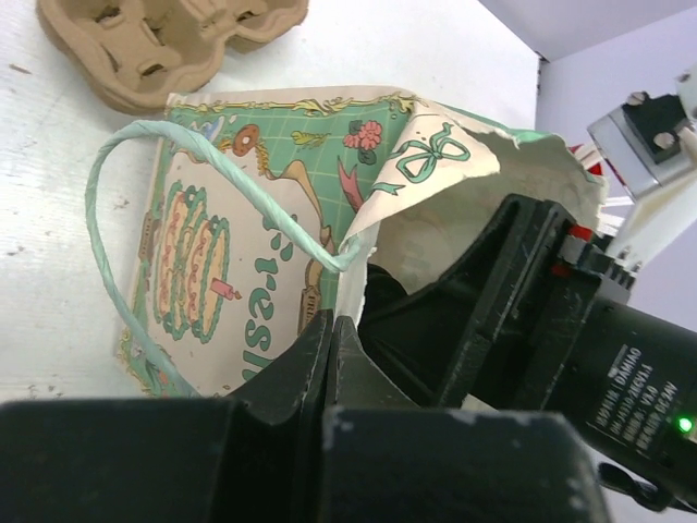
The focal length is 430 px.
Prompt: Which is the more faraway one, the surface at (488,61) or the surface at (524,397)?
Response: the surface at (488,61)

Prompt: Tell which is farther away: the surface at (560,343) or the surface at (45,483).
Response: the surface at (560,343)

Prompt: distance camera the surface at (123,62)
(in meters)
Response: roughly 0.323 m

